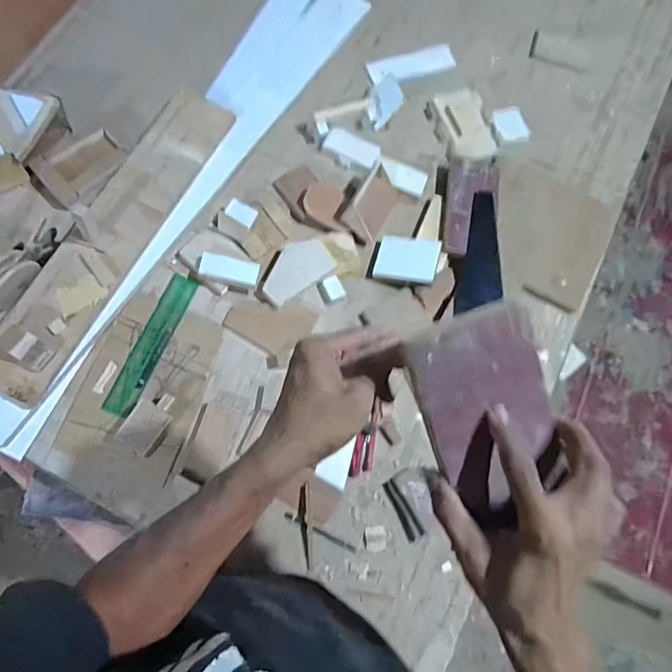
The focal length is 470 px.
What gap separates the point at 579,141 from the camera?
1013 millimetres

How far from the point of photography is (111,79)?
853mm

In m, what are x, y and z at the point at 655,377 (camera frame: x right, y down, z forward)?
(0.939, 0.128, 1.512)

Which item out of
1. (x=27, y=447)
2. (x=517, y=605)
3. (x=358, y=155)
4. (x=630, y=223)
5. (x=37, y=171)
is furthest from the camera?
(x=630, y=223)

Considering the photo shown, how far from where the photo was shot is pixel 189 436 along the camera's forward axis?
0.70m

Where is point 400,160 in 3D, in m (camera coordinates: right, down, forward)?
(0.113, -0.321, 0.907)

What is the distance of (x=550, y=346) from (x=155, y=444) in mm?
673

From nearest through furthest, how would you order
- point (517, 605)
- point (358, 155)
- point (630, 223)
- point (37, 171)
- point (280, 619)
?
point (517, 605) < point (280, 619) < point (37, 171) < point (358, 155) < point (630, 223)

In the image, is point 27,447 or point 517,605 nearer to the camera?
point 517,605

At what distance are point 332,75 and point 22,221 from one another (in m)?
0.63

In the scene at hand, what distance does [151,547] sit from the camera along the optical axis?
32.7 cm

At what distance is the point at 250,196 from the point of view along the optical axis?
838 millimetres

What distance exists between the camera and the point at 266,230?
2.708 feet

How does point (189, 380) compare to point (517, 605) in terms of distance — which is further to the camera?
point (189, 380)

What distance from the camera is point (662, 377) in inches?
59.62

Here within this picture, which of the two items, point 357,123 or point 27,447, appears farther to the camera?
point 357,123

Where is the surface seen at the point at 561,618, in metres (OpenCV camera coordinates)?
(0.147, 0.187, 0.319)

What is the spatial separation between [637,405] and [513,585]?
137.5cm

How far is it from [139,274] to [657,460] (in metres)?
1.48

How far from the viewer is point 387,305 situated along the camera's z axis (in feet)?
2.67

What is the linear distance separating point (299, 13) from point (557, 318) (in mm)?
772

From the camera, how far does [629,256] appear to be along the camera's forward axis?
1.62 metres

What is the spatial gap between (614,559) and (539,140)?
1.14 metres
